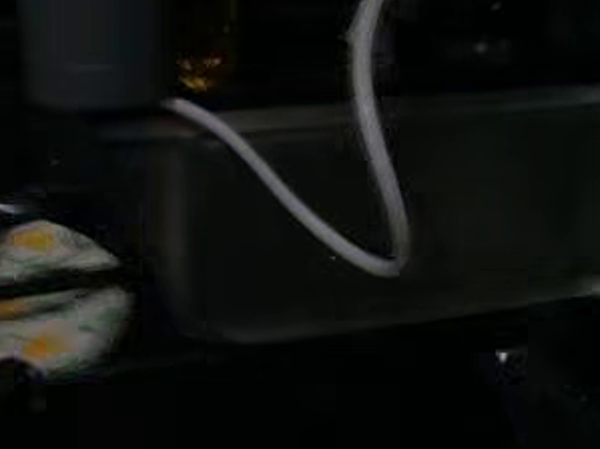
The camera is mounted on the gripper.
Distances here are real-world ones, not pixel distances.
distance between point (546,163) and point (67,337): 55.8 cm.
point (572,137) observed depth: 72.4 cm.
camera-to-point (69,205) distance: 35.5 cm.
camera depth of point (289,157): 64.7 cm.
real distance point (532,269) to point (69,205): 50.5 cm.
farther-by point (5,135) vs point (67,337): 26.5 cm.
